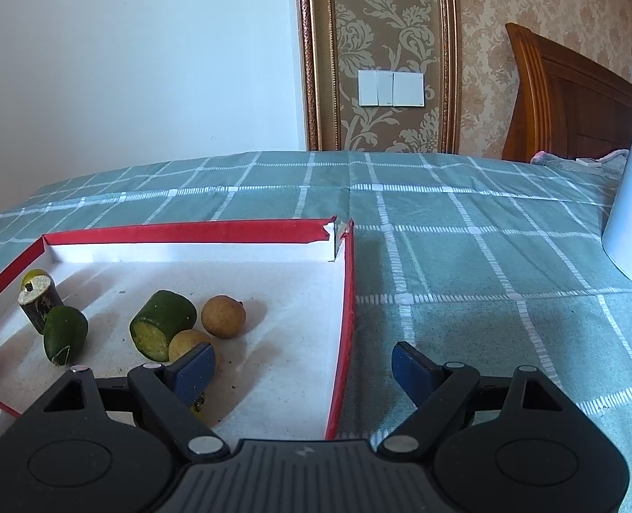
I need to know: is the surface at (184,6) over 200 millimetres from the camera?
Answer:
Yep.
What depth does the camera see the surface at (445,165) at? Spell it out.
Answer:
Four hundred sixty-two millimetres.
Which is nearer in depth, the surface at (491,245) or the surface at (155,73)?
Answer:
The surface at (491,245).
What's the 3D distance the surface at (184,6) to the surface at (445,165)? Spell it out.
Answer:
Six hundred eighty-two millimetres.
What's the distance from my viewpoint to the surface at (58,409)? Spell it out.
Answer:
Sixty millimetres.
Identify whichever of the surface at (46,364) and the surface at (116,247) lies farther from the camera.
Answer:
The surface at (116,247).
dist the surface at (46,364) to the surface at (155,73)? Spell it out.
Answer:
Seven hundred thirty-four millimetres.
